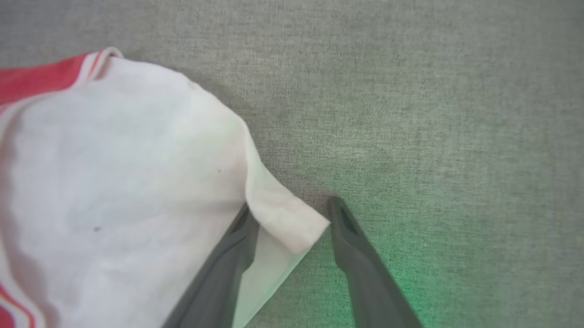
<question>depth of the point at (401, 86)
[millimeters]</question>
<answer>Around 102mm</answer>
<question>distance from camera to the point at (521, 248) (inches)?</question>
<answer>Around 3.7in</answer>
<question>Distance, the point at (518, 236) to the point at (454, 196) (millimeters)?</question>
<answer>Around 33mm</answer>
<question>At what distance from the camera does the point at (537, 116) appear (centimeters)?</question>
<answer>Around 10.0cm</answer>
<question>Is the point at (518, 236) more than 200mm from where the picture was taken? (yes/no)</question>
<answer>No</answer>
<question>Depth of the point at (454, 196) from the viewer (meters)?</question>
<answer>Around 0.098m</answer>
